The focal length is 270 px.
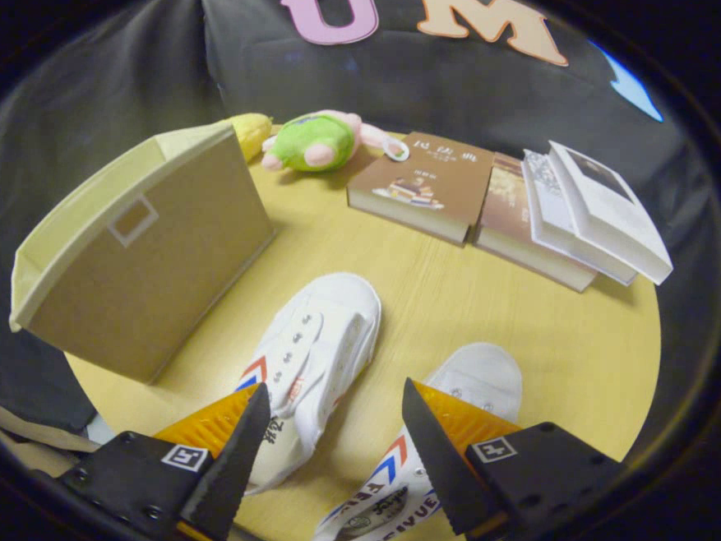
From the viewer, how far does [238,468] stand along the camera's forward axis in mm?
66

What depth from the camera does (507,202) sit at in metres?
0.318

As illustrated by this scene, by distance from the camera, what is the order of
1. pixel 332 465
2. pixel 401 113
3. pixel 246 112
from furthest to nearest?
pixel 246 112
pixel 401 113
pixel 332 465

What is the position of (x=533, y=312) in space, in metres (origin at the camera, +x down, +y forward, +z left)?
(0.048, 0.249, -0.190)

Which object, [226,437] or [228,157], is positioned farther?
[228,157]

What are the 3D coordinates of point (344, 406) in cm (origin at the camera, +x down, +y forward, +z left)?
(13.6, 20.7, 1.2)

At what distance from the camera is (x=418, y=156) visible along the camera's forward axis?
0.406 metres

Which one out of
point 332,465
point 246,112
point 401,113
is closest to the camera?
point 332,465

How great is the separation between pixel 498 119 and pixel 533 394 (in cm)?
66.5

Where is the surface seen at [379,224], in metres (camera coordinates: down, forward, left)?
(-0.068, 0.344, -0.025)

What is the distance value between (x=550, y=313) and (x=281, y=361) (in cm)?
28.0

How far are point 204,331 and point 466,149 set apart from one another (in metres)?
0.536

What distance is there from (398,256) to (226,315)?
20.8cm

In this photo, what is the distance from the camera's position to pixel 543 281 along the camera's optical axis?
0.271 metres

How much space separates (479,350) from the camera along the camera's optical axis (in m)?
0.188

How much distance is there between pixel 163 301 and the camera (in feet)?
0.661

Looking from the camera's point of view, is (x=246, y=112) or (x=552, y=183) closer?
(x=552, y=183)

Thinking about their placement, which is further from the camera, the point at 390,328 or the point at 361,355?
the point at 390,328

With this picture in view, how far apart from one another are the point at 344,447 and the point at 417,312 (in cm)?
16.2

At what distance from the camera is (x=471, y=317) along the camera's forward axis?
0.253 meters

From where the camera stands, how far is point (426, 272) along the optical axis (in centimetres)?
29.1

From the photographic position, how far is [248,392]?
0.389 ft

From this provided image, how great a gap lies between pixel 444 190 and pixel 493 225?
0.293ft
